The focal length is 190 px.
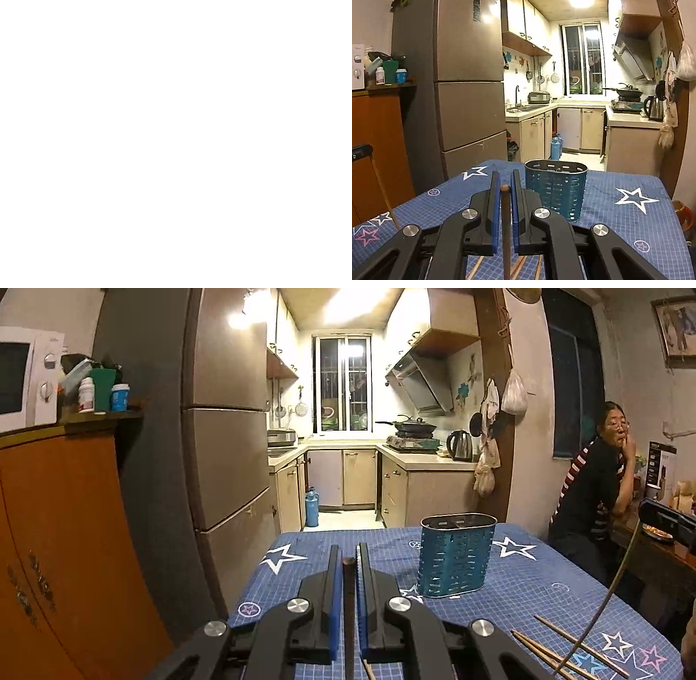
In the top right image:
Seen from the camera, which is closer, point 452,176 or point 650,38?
point 452,176

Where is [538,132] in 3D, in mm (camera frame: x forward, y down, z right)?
(2223, -82, 166)

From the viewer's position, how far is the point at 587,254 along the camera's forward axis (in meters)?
0.07

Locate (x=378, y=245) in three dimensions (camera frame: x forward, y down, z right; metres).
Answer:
(0.302, 0.257, -0.324)

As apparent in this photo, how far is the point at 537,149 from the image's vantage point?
2.23 m

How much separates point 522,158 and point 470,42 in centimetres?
121.9

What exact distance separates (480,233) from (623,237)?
42.2 cm

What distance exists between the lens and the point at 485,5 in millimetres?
1007

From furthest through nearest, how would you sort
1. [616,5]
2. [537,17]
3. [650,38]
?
[537,17] > [650,38] > [616,5]

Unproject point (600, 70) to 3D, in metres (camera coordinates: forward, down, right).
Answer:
(3.116, -1.205, 1.411)

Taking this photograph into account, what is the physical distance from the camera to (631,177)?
63.7cm

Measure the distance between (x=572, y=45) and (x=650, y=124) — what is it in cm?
246.2

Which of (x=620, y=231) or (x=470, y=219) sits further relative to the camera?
(x=620, y=231)

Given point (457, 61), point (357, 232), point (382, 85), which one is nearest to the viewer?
point (357, 232)

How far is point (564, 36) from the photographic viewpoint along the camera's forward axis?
123.94 inches

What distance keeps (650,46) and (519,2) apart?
161.9cm

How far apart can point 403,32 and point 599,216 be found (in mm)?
1389

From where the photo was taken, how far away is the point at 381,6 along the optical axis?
843 millimetres

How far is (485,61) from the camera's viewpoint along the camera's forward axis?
1083 millimetres

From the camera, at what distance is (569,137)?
3066 mm

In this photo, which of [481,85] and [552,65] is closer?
[481,85]

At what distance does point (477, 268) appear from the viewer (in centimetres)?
30.1

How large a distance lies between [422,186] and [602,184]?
105.5cm
